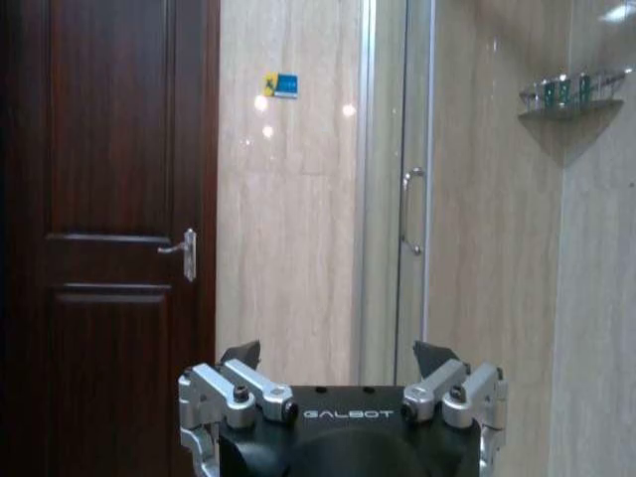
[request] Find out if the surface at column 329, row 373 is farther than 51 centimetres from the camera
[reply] yes
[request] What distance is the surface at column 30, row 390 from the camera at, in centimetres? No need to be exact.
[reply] Roughly 118 centimetres.
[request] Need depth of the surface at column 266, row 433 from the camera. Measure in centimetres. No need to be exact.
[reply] The depth is 12 centimetres.
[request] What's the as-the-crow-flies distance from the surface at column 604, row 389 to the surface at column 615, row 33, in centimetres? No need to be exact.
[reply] The distance is about 97 centimetres.
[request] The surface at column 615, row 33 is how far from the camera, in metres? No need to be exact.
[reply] Approximately 1.18 metres.
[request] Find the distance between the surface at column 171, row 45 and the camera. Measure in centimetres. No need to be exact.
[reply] Roughly 122 centimetres from the viewpoint.
